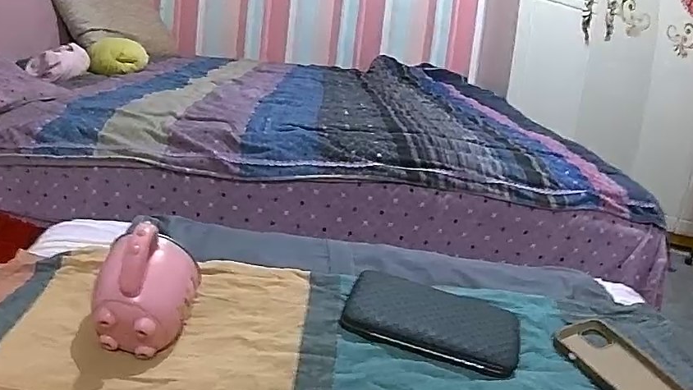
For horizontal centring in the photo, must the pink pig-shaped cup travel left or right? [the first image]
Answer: right
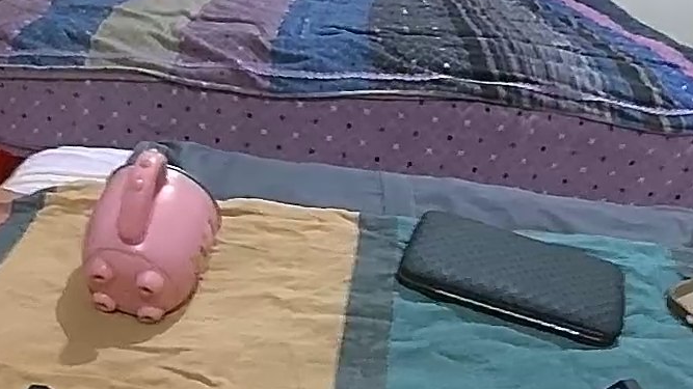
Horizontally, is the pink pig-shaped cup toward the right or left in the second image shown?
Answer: left
